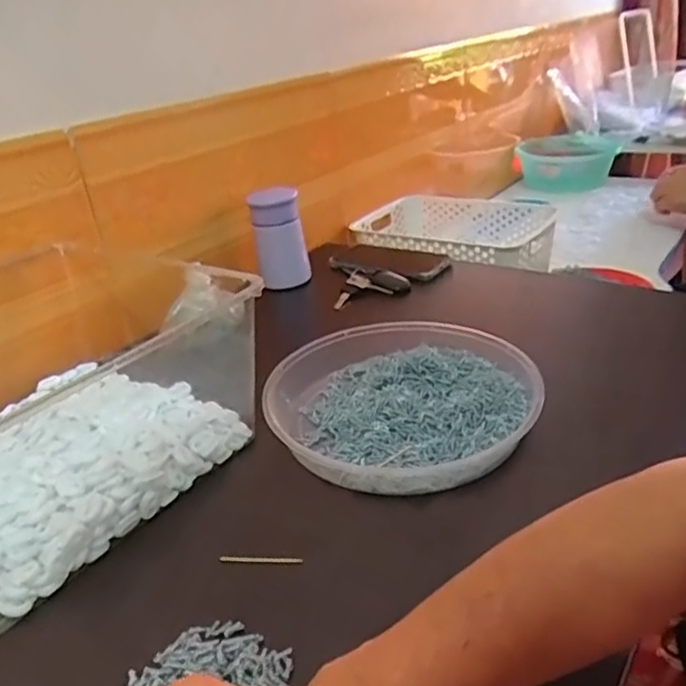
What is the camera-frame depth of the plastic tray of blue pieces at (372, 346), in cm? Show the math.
Edge pixels: (261, 405), (543, 405)
True size across the line of sight ≈ 24.7 cm
Size in pixels = 543 - 261 = 282 px
Focal length ≈ 630 px
Distance from the camera = focal length · true size / size in pixels = 630 · 24.7 / 282 = 55.2 cm
